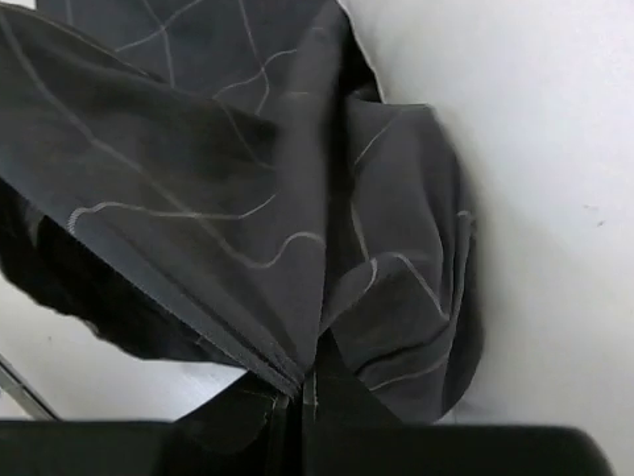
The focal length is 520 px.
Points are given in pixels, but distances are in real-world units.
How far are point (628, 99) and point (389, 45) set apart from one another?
0.129 m

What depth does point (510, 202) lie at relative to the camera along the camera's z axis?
204 millimetres

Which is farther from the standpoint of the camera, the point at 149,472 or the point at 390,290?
the point at 390,290

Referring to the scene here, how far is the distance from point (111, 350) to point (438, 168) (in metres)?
0.345

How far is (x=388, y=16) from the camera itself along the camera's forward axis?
0.894 feet

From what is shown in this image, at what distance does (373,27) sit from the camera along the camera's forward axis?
0.937 ft

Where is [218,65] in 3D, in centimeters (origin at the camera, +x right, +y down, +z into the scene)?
(-8.2, -14.2, 43.6)

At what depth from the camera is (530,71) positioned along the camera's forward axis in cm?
20.2

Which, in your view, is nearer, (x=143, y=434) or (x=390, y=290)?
(x=143, y=434)

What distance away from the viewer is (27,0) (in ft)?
1.752

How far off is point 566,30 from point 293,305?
0.153 metres

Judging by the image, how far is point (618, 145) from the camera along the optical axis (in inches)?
6.99

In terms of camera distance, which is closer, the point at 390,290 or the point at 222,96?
the point at 390,290

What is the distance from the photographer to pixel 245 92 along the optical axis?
41.3 centimetres

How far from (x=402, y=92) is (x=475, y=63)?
52 mm

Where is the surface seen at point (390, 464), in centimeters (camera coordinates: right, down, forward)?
(0.5, 1.4, 3.1)

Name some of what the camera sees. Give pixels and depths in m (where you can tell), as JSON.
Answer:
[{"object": "pillowcase hem", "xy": [224, 176]}, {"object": "pillow", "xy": [555, 149], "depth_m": 0.192}]

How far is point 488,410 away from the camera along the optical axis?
7.96 inches
